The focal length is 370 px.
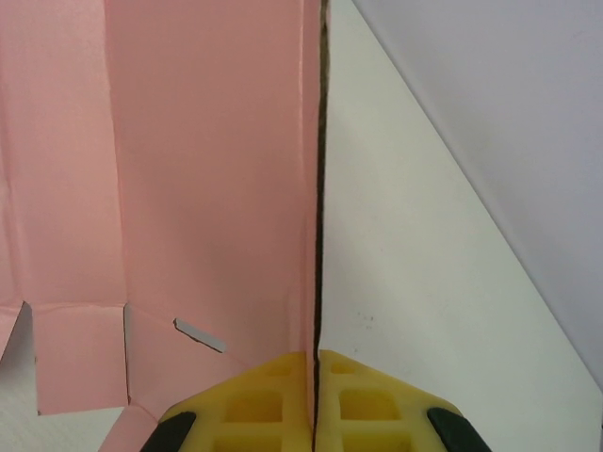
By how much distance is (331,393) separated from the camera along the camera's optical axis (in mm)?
70

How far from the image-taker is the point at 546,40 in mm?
362

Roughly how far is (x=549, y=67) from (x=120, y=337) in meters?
0.44

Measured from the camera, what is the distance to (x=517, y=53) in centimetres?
38.2

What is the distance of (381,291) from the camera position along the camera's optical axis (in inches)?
12.22

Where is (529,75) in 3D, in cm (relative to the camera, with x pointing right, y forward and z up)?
(23.9, 38.4, 15.8)

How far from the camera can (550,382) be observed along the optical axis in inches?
16.77

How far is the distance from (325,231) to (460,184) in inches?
9.35

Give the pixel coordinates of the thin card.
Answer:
(189,169)

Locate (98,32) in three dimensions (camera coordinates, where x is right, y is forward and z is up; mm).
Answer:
(-69, 123, 65)

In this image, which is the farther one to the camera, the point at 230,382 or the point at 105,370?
the point at 105,370

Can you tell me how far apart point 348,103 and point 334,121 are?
0.04 m

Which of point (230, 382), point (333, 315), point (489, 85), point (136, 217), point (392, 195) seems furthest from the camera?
point (489, 85)

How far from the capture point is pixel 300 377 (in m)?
0.08

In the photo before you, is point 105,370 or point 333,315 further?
point 333,315

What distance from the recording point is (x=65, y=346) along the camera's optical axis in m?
0.14

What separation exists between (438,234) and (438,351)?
0.12 m

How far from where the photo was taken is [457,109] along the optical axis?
447 millimetres
